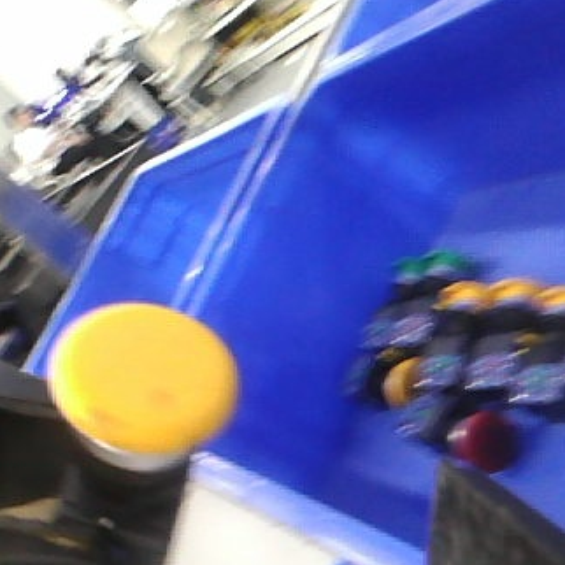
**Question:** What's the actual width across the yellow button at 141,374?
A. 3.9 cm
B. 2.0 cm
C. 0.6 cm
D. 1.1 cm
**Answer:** A.

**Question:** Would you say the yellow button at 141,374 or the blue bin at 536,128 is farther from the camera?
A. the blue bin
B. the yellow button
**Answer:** A.

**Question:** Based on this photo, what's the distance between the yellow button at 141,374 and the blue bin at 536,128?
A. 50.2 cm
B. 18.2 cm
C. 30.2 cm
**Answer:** A.

